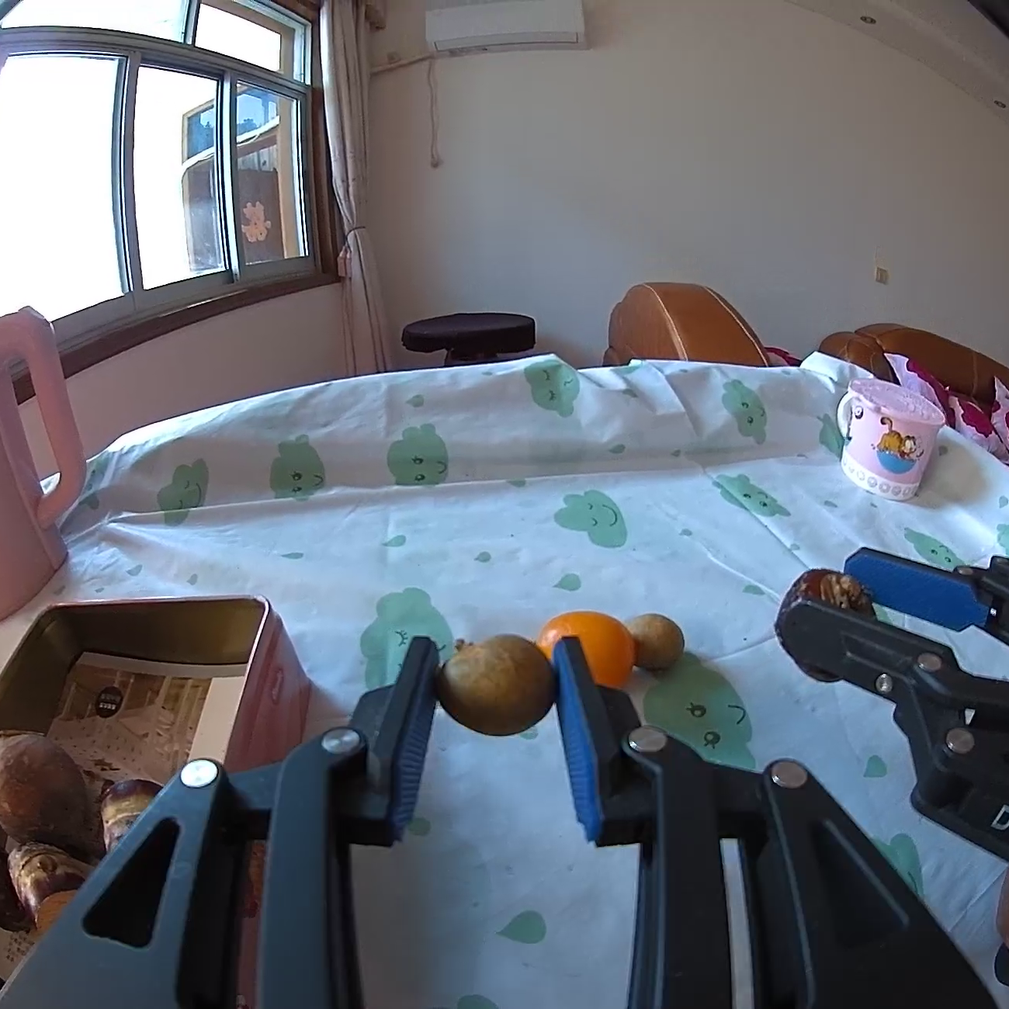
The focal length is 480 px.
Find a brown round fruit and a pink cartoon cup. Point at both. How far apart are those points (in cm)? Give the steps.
Brown round fruit: at (497, 684), depth ≈ 10.4 cm
Pink cartoon cup: at (889, 425), depth ≈ 28.3 cm
Gap across the image ≈ 34.7 cm
Depth gap = 28.3 - 10.4 = 17.9 cm
Distance = sqrt(gap across the image^2 + depth gap^2) = sqrt(34.7^2 + 17.9^2) = 39.0 cm
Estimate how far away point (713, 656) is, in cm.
19.5
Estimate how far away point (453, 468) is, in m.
0.338
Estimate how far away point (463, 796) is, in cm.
14.8
